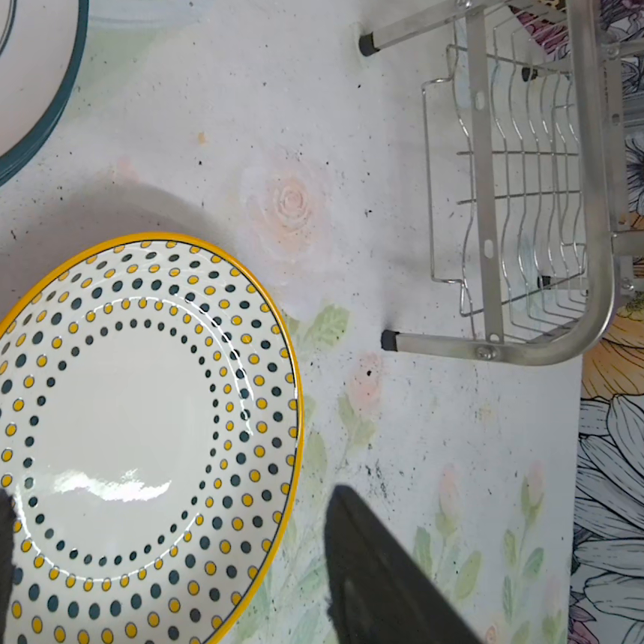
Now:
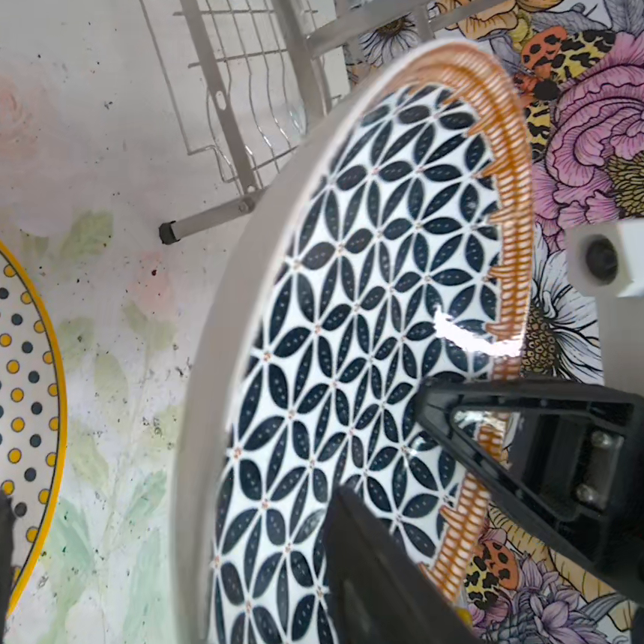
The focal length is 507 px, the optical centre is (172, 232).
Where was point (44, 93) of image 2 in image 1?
[324, 196]
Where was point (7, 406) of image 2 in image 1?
[249, 457]
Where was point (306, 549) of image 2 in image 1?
out of view
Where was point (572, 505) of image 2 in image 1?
moved
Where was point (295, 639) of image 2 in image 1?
out of view
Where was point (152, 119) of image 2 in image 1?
[399, 231]
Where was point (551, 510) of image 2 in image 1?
moved
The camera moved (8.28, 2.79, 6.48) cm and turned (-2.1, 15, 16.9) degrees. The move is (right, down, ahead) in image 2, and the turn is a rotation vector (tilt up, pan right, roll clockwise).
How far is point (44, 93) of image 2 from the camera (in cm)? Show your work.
In image 1: (324, 196)
Lens distortion: small, but non-square pixels can throw off triangulation
Depth ≈ 33.1 cm
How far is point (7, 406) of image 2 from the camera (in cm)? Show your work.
In image 1: (249, 457)
Lens distortion: small, but non-square pixels can throw off triangulation
Depth ≈ 25.6 cm
